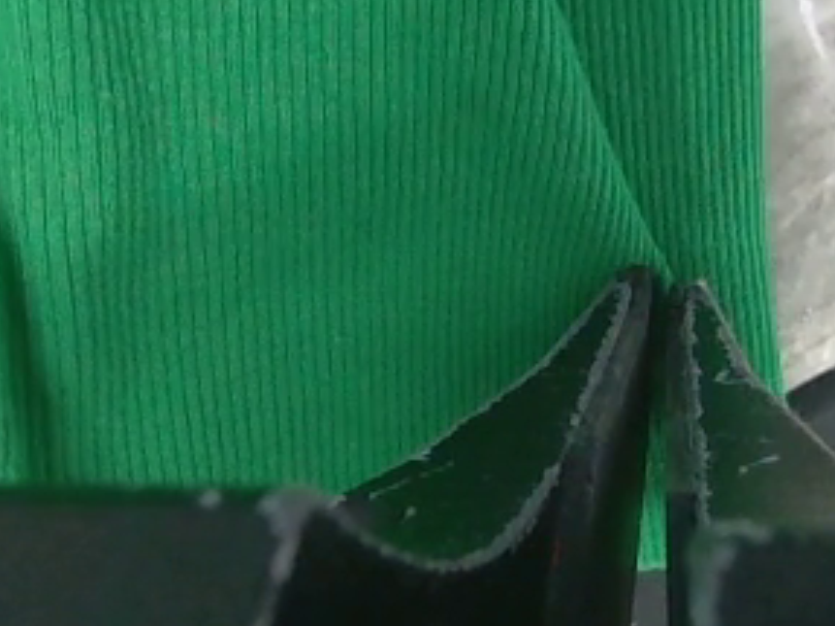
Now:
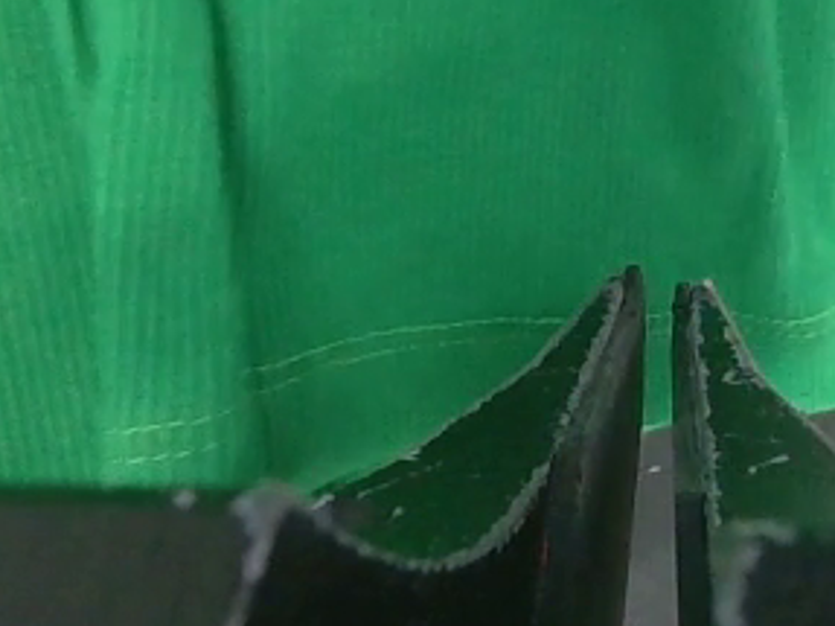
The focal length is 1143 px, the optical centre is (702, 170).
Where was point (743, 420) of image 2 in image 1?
on the gripper
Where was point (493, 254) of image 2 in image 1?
hidden
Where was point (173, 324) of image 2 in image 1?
hidden
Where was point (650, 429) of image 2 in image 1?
on the gripper
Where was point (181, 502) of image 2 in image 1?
on the gripper
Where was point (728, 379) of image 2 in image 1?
on the gripper
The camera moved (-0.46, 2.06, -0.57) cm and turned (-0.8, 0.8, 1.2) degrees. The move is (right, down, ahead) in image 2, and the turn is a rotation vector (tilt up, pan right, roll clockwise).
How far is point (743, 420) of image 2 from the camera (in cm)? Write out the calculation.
Match in image 1: it moves with the camera, so can't triangulate
Depth ≈ 9.7 cm
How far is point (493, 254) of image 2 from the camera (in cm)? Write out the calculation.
Match in image 1: hidden, so can't triangulate
Depth ≈ 14.6 cm
